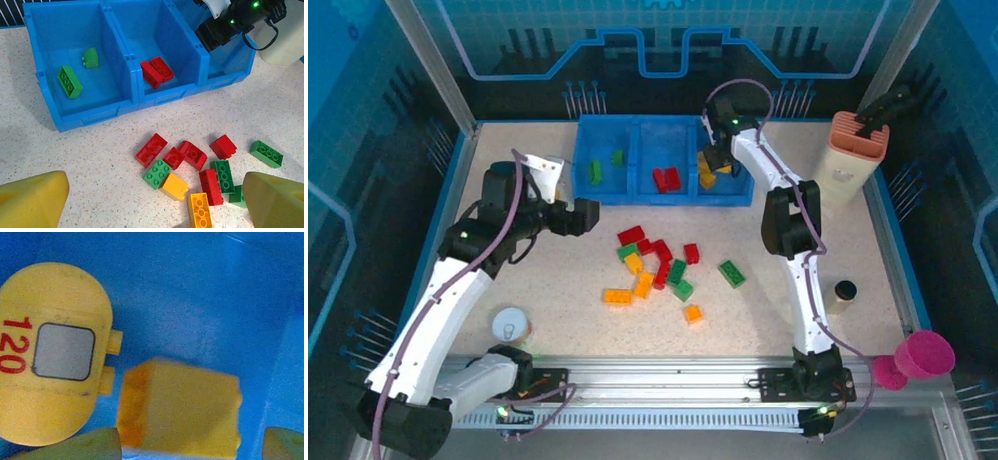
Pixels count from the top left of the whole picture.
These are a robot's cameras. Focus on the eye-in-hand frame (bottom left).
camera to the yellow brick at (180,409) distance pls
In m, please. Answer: ~0.105 meters.
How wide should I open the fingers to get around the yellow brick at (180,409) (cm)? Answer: ~3.2 centimeters.
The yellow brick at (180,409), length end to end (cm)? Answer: ~4.7 centimeters.
